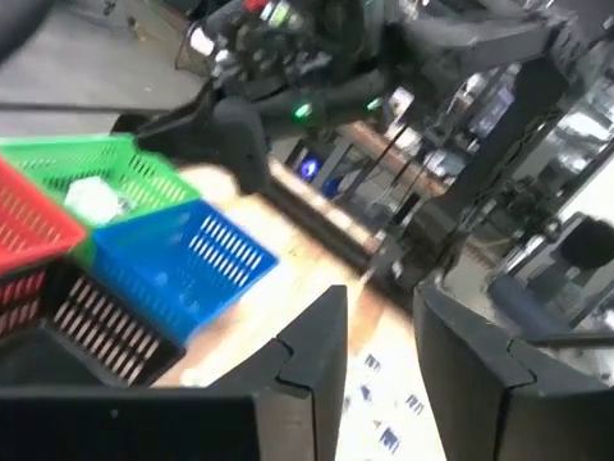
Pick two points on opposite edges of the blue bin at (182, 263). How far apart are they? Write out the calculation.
Physical span ≈ 12.8 cm
Edges: (132, 219), (230, 304)
Span in the image = √((230 - 132)² + (304 - 219)²) = 130 px
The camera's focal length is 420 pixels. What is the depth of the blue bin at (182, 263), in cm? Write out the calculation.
Depth = focal length · physical span / span in the image = 420 · 12.8 / 130 = 41.4 cm
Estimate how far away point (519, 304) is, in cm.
240.1
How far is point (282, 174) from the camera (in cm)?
80.9
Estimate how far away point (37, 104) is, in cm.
204.4
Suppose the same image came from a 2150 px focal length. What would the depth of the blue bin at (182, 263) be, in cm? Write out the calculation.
Depth = focal length · physical span / span in the image = 2150 · 12.8 / 130 = 211.7 cm
